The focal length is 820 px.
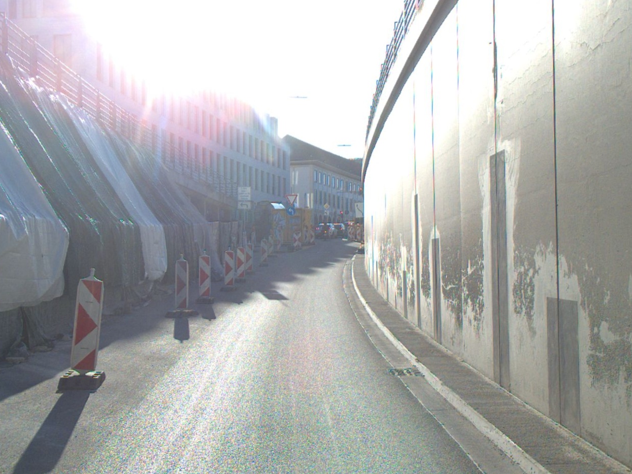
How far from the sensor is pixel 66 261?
13.5 metres

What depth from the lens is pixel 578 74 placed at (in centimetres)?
668

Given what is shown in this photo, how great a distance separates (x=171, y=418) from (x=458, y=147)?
5.77m

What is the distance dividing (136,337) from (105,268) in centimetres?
213

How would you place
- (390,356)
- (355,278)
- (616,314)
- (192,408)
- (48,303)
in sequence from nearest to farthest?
(616,314), (192,408), (390,356), (48,303), (355,278)

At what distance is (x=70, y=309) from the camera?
14669mm

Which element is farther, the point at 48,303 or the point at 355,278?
the point at 355,278

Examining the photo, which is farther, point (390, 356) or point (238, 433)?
point (390, 356)

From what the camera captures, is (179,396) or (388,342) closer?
(179,396)

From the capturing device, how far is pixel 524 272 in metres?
8.23

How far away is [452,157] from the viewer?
38.5 feet

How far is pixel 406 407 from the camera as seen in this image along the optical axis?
27.7 ft

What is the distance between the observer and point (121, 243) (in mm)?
17382

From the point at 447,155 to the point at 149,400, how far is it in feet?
19.2

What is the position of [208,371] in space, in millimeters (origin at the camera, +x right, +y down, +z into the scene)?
(-1380, 1646, 10452)

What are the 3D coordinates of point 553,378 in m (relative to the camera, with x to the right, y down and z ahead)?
(2.12, 1.21, 7.41)

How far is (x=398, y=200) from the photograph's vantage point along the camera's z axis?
59.1 ft

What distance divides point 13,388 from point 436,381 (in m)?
4.93

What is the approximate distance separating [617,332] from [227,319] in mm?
11859

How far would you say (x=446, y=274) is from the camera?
489 inches

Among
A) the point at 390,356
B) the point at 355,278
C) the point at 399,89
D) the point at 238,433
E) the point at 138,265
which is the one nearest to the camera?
the point at 238,433

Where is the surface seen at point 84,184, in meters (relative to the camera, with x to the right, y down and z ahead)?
(-4.92, -1.06, 17.24)

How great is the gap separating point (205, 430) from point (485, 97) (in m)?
5.05
